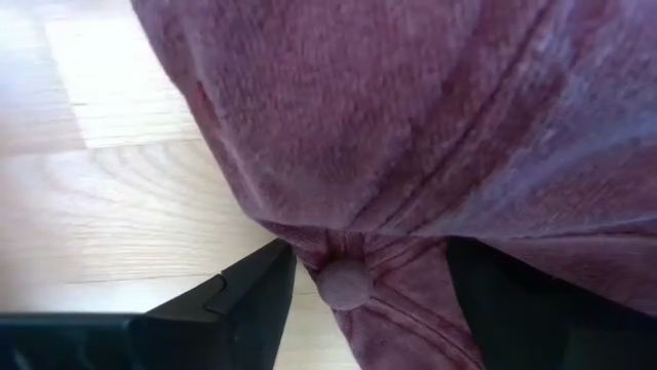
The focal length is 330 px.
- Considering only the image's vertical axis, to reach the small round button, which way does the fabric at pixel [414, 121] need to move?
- Down
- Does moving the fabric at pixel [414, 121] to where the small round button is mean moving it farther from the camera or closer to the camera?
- Farther
